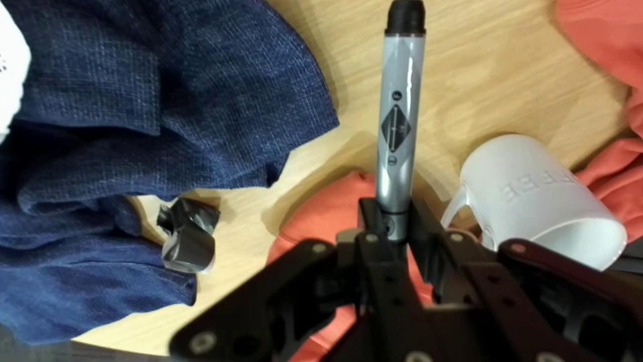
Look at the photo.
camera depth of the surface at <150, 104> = 29.0 centimetres.
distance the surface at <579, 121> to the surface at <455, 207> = 14.8 centimetres.
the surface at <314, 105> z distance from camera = 30.9 centimetres.
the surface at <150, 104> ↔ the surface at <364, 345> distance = 27.2 centimetres.
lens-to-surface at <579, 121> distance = 36.4 centimetres.
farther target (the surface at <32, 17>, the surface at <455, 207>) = The surface at <455, 207>.
